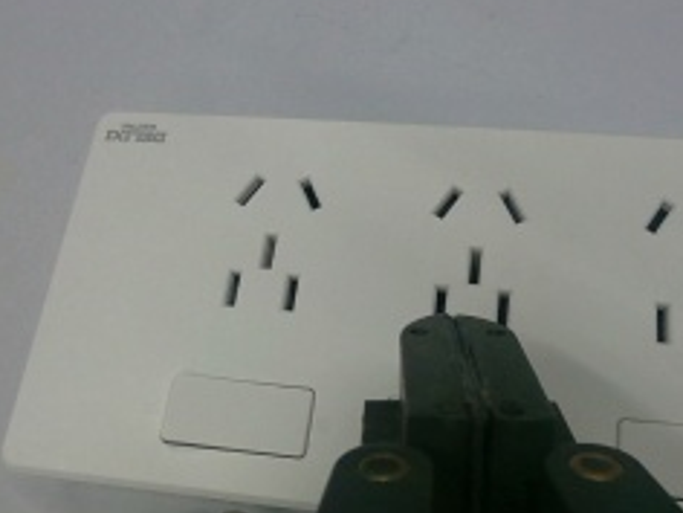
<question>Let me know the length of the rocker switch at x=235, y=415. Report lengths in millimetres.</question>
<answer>I'd say 30mm.</answer>
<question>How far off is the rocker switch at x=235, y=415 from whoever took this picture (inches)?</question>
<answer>Around 5.0in.</answer>
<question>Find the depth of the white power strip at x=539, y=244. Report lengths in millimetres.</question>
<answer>Approximately 132mm.</answer>
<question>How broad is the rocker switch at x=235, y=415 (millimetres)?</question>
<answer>I'd say 14mm.</answer>
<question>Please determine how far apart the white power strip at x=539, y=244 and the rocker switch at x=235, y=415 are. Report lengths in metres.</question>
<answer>I get 0.071m.</answer>
